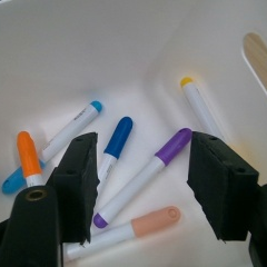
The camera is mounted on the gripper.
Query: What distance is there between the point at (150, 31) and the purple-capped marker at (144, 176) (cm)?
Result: Somewhere around 14.0 cm.
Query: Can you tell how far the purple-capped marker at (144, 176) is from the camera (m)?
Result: Roughly 0.249 m from the viewpoint.
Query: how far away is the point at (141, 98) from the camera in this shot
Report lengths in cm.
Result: 28.6 cm, roughly.
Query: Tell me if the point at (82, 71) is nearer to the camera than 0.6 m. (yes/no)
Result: Yes.
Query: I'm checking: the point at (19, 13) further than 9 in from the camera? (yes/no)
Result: No.
